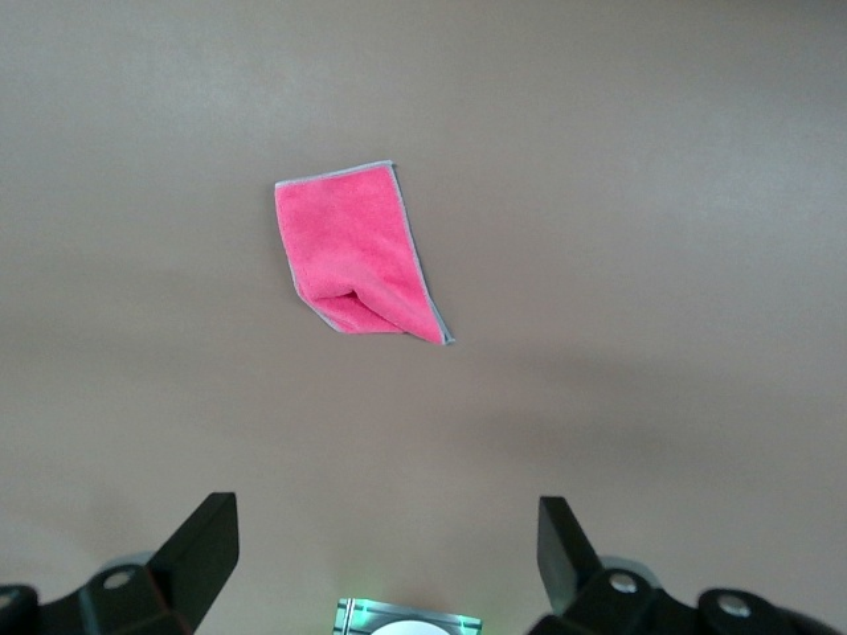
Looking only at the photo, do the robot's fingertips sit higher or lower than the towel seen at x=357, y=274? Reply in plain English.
The robot's fingertips are lower in the photo.

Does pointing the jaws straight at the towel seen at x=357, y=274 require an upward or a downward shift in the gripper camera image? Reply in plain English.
The answer is up.

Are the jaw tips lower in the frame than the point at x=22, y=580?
No.

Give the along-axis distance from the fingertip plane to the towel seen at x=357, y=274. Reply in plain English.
Still 41.7 cm.

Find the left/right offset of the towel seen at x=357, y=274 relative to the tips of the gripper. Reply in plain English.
6.2 cm to the left, roughly.

